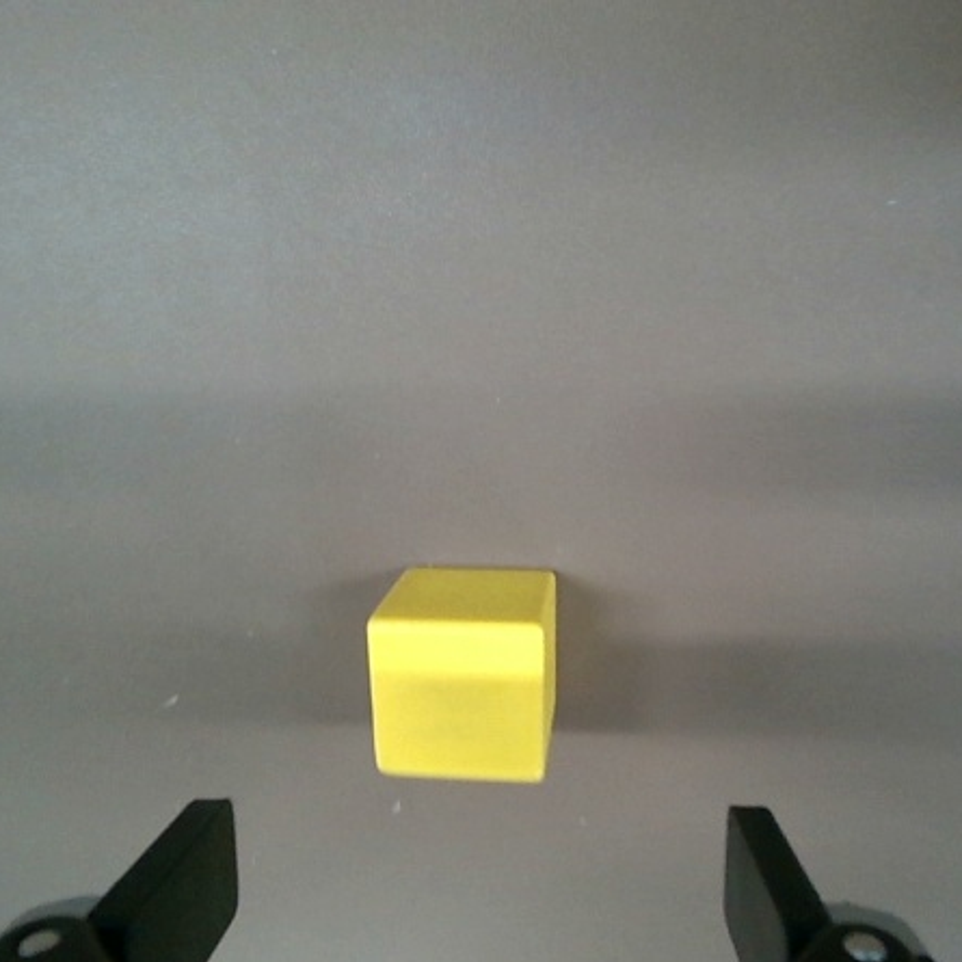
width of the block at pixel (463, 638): 0.052 metres
